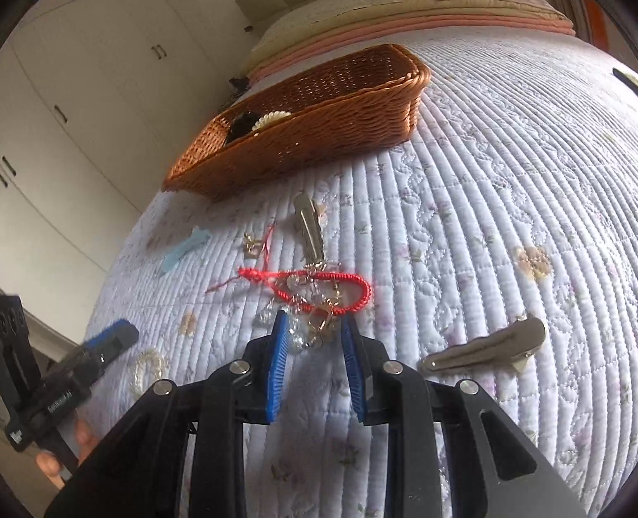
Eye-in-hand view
Question: Who's closer to the camera, pixel (282, 328) or pixel (274, 316)?
Answer: Pixel (282, 328)

Question: Which is the more distant of pixel (466, 339) and pixel (397, 122)?
Answer: Pixel (397, 122)

Question: Depth reading at pixel (209, 277) in cm?
Answer: 19.8 centimeters

Question: Tell me how far into the scene pixel (266, 212) sits, measured from the camera. Measure in cm.
Answer: 21.5 centimeters

